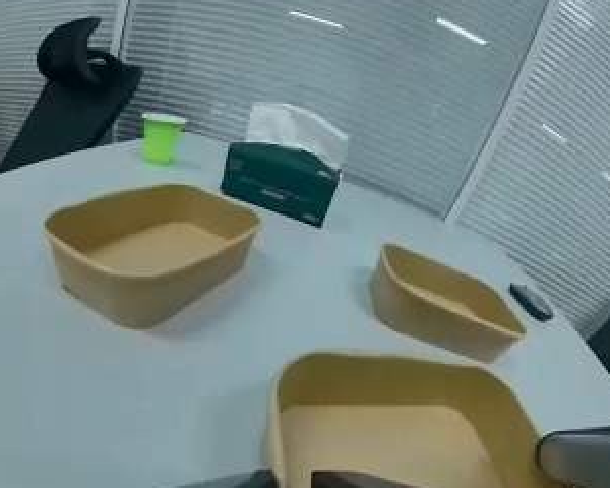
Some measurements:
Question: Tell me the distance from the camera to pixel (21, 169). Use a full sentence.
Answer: The image puts pixel (21, 169) at a depth of 34.5 centimeters.

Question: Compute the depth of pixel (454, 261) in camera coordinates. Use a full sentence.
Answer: The estimated depth of pixel (454, 261) from the camera is 54.5 centimeters.

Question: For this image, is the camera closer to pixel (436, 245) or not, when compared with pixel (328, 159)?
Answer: nope

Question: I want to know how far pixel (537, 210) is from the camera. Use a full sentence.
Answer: Seen from the camera, pixel (537, 210) lies at a depth of 83.1 centimeters.

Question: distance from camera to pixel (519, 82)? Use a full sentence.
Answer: Pixel (519, 82) sits 71.7 centimeters from the camera.

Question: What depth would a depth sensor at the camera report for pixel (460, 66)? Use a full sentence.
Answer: The camera sees pixel (460, 66) at a depth of 74.1 centimeters.

